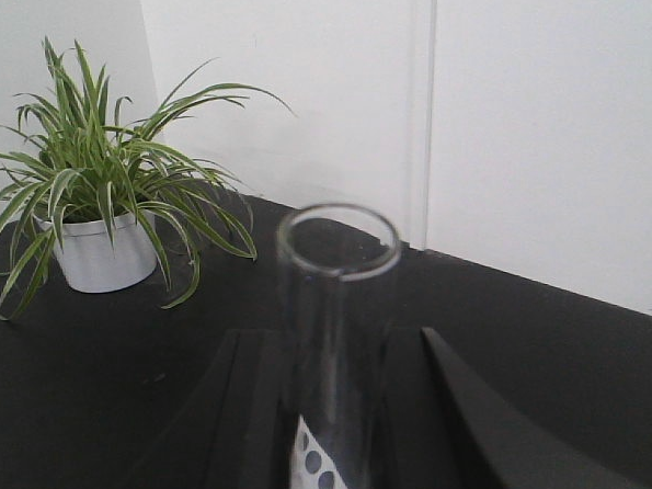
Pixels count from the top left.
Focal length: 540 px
What's the distance from my viewpoint to the spot at pixel (x=498, y=389)?
[A] 624 millimeters
[B] 322 millimeters
A
Which sits in front relative to the camera, the spot at pixel (x=304, y=134) or the spot at pixel (x=614, y=36)?
[A] the spot at pixel (x=614, y=36)
[B] the spot at pixel (x=304, y=134)
A
If you stretched a string from the spot at pixel (x=398, y=183) straight to the spot at pixel (x=304, y=134), how long would it be?
[A] 322 millimeters
[B] 219 millimeters
B
distance camera the spot at pixel (x=498, y=8)
[A] 454 millimeters
[B] 289 millimeters
[C] 715 millimeters
C
How far off is the spot at pixel (x=498, y=389) from the spot at pixel (x=380, y=52)?
[A] 244 millimeters
[B] 534 millimeters
B
Would the spot at pixel (x=380, y=52) be more than 530 millimeters from the camera in this shot?
[A] No
[B] Yes
B
Report the depth value at the spot at pixel (x=335, y=465).
[A] 150 millimeters
[B] 65 millimeters
[C] 227 millimeters
[D] 99 millimeters
D
